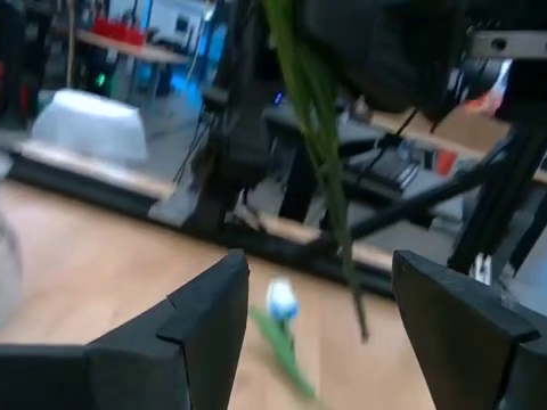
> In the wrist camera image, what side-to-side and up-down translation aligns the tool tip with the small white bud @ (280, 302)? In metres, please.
Left by 0.016 metres and down by 0.173 metres
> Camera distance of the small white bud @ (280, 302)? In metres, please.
Approximately 0.395 metres
